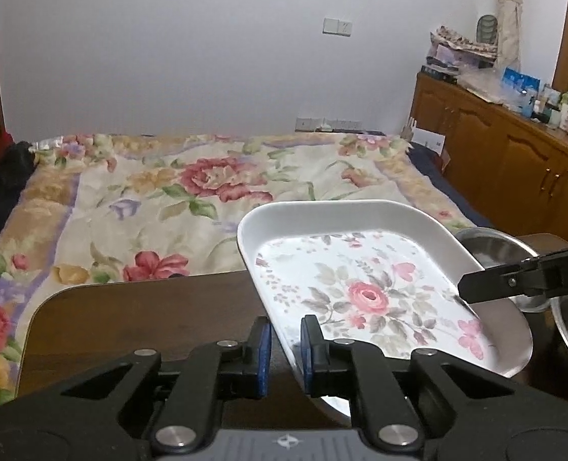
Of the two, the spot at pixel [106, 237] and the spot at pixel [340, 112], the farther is the spot at pixel [340, 112].
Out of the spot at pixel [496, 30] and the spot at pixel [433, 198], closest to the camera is the spot at pixel [433, 198].
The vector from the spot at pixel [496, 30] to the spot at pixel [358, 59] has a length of ninety-two centimetres.
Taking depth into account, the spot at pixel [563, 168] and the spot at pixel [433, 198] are sixty-eight centimetres apart.
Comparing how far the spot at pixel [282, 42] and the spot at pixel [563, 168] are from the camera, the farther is the spot at pixel [282, 42].
